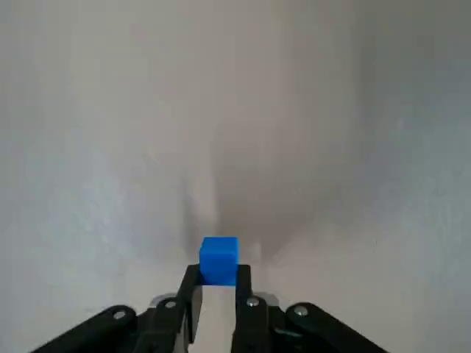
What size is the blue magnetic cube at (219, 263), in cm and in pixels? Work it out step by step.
True size: about 2.5 cm
Edge pixels: (219, 237), (219, 285)
Apparent size = 285 - 237 = 48 px
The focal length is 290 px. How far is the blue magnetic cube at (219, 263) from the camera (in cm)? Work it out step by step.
Depth = focal length * true size / apparent size = 290 * 2.5 / 48 = 15.1 cm
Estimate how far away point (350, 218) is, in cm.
18.5
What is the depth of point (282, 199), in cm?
18.3
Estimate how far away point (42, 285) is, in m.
0.19
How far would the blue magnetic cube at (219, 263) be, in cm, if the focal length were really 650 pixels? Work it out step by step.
Depth = focal length * true size / apparent size = 650 * 2.5 / 48 = 33.9 cm
